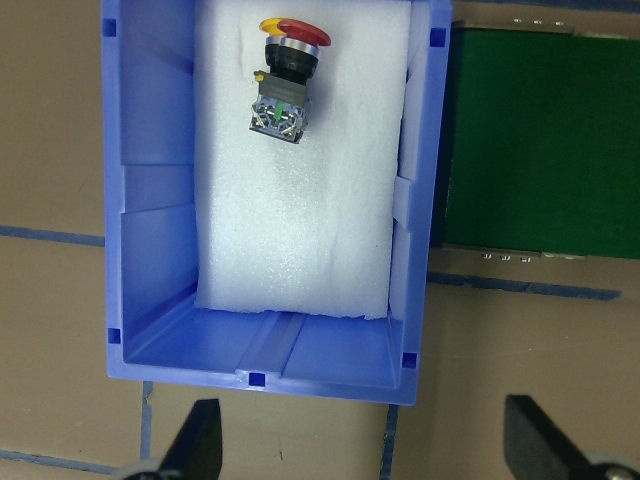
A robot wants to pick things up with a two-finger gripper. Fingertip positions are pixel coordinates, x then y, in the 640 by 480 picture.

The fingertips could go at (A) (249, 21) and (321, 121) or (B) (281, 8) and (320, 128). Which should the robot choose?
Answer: A

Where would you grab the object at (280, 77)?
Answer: [[248, 71], [328, 99]]

